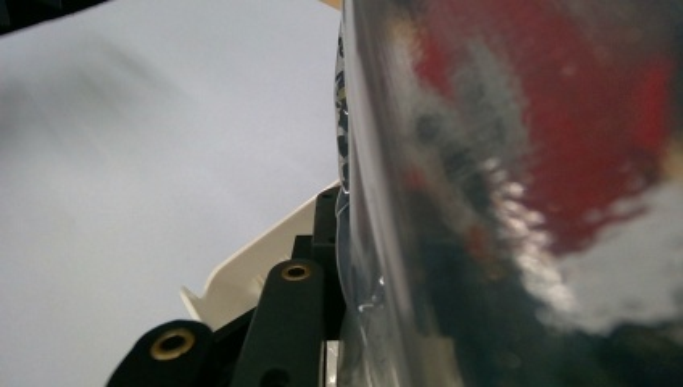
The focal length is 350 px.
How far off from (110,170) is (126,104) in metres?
0.097

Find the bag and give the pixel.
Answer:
[516,200]

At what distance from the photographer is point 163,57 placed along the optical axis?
1.471 feet

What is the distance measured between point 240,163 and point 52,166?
0.615ft

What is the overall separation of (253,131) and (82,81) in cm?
23.8

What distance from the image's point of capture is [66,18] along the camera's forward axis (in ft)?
1.670

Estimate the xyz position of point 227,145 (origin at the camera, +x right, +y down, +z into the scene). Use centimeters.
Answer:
(-11.5, -4.9, 35.8)

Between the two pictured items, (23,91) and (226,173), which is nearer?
(226,173)

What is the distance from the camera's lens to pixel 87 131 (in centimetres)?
37.2

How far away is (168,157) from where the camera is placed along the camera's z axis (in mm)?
349

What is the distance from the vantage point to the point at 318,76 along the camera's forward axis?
0.423 meters

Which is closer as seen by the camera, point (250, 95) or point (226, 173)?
point (226, 173)

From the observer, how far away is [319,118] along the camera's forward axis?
1.250 ft

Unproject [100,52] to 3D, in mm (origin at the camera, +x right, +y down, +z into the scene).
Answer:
(-317, -186, 458)

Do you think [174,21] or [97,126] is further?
[174,21]

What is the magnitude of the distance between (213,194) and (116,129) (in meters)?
0.147

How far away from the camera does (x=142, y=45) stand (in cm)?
46.5

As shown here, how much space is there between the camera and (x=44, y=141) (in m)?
0.366
